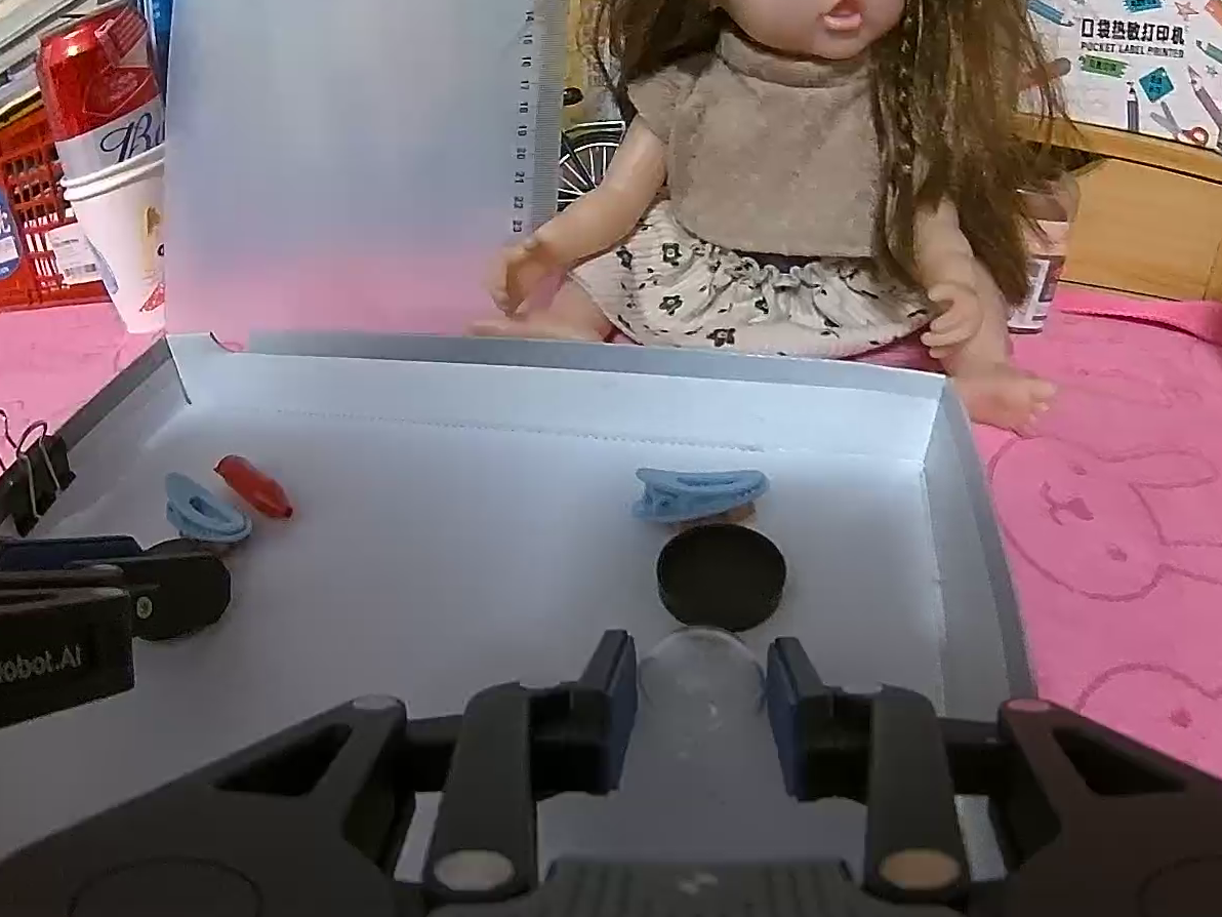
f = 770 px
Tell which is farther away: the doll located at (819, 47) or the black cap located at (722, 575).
the doll
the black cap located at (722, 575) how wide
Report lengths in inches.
1.3 inches
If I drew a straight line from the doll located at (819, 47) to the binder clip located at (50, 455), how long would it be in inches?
12.0 inches
